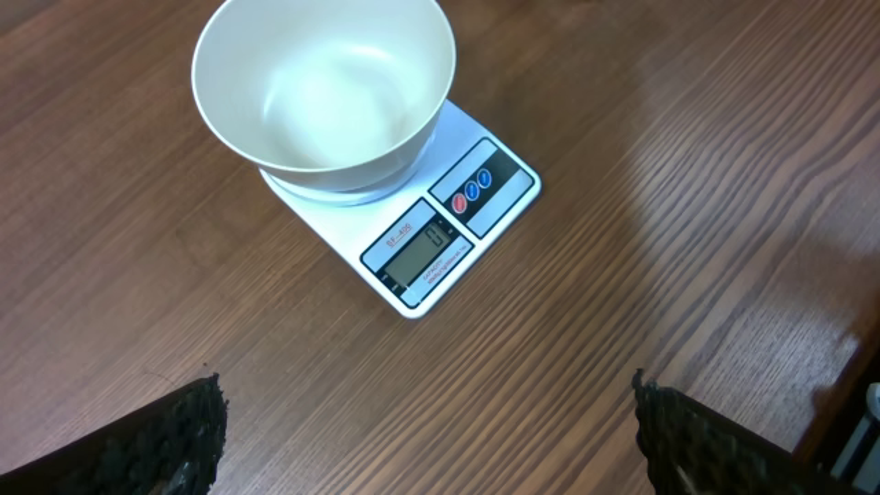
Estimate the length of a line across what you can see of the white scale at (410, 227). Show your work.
Real size ≈ 15.0 cm
Edges: (335, 251), (466, 116)
Apparent size = √((466 − 335)² + (251 − 116)²) = 188 px
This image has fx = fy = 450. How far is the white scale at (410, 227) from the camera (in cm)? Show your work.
Distance = focal length × real size / apparent size = 450 × 15.0 / 188 = 35.9 cm
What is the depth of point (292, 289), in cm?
33.8
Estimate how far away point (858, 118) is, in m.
0.391
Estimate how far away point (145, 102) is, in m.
0.391
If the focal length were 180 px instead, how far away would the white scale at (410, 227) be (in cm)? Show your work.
Distance = focal length × real size / apparent size = 180 × 15.0 / 188 = 14.4 cm
